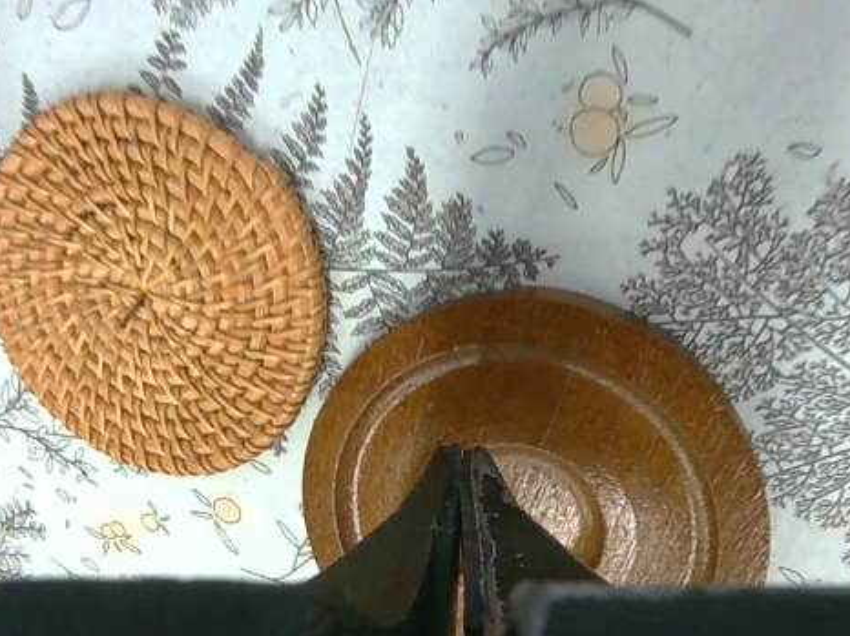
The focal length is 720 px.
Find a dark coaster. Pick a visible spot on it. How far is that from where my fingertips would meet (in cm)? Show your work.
Where the fingertips would meet: pixel (462, 460), depth ~ 14.9 cm
Dark coaster: pixel (622, 409), depth ~ 15.1 cm
Ahead = object depth - fingertip depth = 15.1 - 14.9 = 0.2 cm
Right of the fingertips ~ 3.4 cm
Down from the fingertips ~ -1.0 cm
Total distance = sqrt(ahead**2 + right**2 + down**2) = sqrt(0.2**2 + 3.4**2 + (-1.0)**2) = 3.5 cm
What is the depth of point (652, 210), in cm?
14.8
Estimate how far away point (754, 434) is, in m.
0.156
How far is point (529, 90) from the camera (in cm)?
14.8
